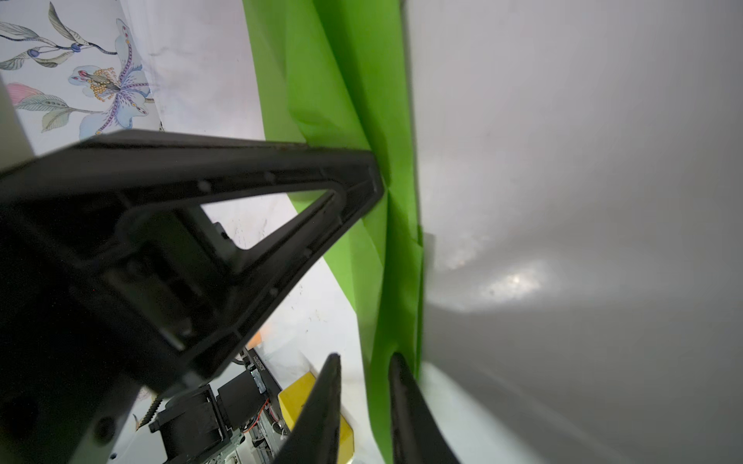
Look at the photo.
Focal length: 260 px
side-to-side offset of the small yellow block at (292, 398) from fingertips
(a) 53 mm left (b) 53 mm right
a
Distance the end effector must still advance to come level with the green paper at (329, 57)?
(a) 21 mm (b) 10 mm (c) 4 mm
a
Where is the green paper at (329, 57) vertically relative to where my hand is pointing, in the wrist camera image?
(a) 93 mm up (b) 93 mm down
a
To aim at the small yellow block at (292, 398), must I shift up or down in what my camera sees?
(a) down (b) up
a
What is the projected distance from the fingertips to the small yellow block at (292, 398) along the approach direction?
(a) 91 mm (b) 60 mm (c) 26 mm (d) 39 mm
b
